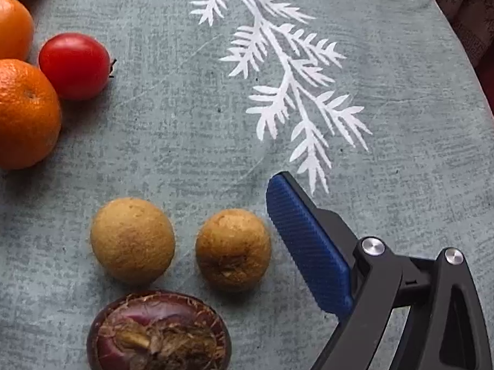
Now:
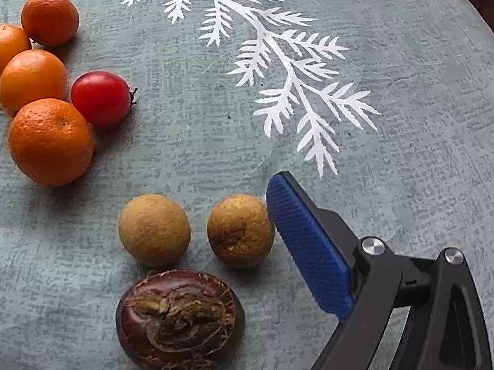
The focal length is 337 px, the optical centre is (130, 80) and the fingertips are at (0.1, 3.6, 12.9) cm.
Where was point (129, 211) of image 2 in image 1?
[109, 219]
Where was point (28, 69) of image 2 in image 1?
out of view
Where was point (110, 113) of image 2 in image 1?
[84, 87]
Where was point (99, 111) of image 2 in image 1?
[72, 83]
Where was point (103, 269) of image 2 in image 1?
[66, 278]
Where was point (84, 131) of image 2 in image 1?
[54, 108]
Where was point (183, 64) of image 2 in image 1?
[171, 40]
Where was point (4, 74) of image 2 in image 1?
out of view
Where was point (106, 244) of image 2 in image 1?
[69, 247]
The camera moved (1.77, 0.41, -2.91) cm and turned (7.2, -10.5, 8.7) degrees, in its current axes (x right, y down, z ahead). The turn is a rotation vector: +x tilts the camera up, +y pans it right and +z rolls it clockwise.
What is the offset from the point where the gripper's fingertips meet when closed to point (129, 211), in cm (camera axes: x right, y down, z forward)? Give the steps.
Match in image 1: (109, 219)
Lens distortion: small
Without the rotation = (109, 219) rotated by (-7.2, 10.5, -8.7) degrees = (198, 270)
Disparity in x = 198 - 129 = 69 px
Pixels from centre = 198 - 130 = 68 px
Depth = (focal length * move right - pixels from centre * move ahead) / disparity = (337 * 1.77 - 68 * (-2.91)) / 69 = (596.49 - (-197.88)) / 69 = 794.37 / 69 = 11.5 cm
Right of the camera ~ 0.0 cm
Down from the camera ~ 4.7 cm
From the fingertips = (right, down, depth) - fingertips = (0.0, 4.7, 11.5) - (0.1, 3.6, 12.9) = (-0.1, 1.1, -1.4) cm
Between the fingers? yes
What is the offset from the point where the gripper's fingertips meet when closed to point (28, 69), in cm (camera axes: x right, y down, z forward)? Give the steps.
Match in image 1: out of view, so can't triangulate
Depth by eye ~ 17.0 cm
Right of the camera ~ -5.3 cm
Down from the camera ~ -0.6 cm
From the fingertips = (right, down, depth) - fingertips = (-5.3, -0.6, 17.0) - (0.1, 3.6, 12.9) = (-5.4, -4.2, 4.1) cm
Between the fingers? no
